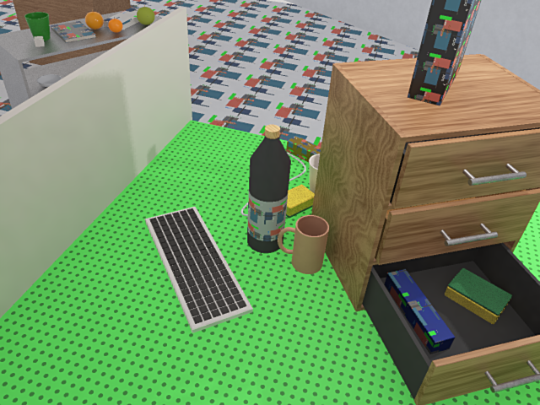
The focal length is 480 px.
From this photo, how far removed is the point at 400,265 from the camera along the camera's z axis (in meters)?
1.055

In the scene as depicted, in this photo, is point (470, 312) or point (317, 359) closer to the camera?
point (317, 359)

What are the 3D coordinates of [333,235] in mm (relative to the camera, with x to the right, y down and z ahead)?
(142, 75, 1069)

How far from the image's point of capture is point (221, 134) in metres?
1.533

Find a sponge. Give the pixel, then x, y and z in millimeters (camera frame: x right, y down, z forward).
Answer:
(477,295), at (433, 194, 995)

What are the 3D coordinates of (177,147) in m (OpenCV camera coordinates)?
(-0.282, -0.169, 1.461)

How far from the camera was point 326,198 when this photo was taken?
3.559ft

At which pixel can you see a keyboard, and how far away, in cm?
(197, 269), 105.0 cm

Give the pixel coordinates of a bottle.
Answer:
(267,192)

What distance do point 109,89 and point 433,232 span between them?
782 mm

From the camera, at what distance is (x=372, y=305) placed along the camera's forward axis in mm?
960

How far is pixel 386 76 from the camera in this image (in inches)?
36.19

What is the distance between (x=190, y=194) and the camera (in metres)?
1.283

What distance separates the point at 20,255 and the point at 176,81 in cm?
70.2

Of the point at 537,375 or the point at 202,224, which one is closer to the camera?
the point at 537,375

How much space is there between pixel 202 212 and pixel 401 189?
1.927 ft

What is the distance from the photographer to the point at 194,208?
121.6 centimetres

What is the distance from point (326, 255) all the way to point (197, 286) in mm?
313

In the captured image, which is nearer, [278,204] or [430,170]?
[430,170]

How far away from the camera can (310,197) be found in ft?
4.087
